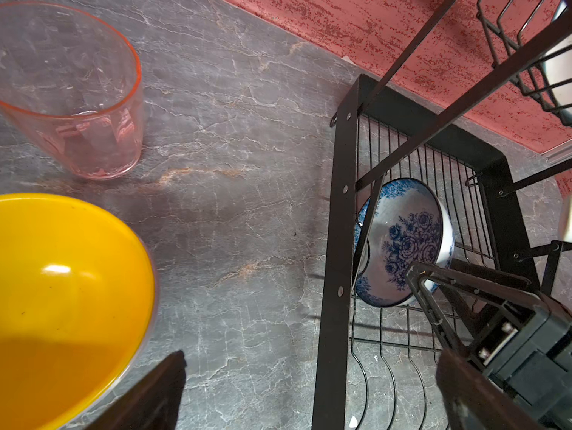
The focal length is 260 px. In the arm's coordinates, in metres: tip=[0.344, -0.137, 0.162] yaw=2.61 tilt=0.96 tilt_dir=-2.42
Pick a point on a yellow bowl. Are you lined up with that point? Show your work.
Yellow bowl: at (37, 300)
Spot straight below the gripper: (236, 354)
Error right in the picture ≈ -0.129 m
Error up in the picture ≈ 0.031 m
Picture right, in the arm's axes = (cos(yaw), sin(yaw)) = (cos(2.61), sin(2.61)) = (-0.862, 0.507)
Picture up, in the arm's axes = (-sin(yaw), cos(yaw)) = (-0.507, -0.862)
Move = error right · picture right + error up · picture up = -0.129 · (-0.862, 0.507) + 0.031 · (-0.507, -0.862) = (0.095, -0.092) m
Target = tip + move = (0.344, -0.137) + (0.095, -0.092) = (0.439, -0.229) m
Distance to move = √(0.095² + (-0.092)²) = 0.132 m
Lined up (within 0.02 m)? 0.132 ≥ 0.02, so no
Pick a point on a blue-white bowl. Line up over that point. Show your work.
Blue-white bowl: at (402, 237)
Spot straight below the gripper: (236, 354)
Error right in the picture ≈ 0.144 m
Error up in the picture ≈ 0.098 m
Picture right, in the arm's axes = (cos(yaw), sin(yaw)) = (cos(2.61), sin(2.61)) = (-0.862, 0.507)
Picture up, in the arm's axes = (-sin(yaw), cos(yaw)) = (-0.507, -0.862)
Move = error right · picture right + error up · picture up = 0.144 · (-0.862, 0.507) + 0.098 · (-0.507, -0.862) = (-0.174, -0.011) m
Target = tip + move = (0.344, -0.137) + (-0.174, -0.011) = (0.170, -0.148) m
Distance to move = √((-0.174)² + (-0.011)²) = 0.174 m
Lined up already (within 0.02 m)? 0.174 ≥ 0.02, so no
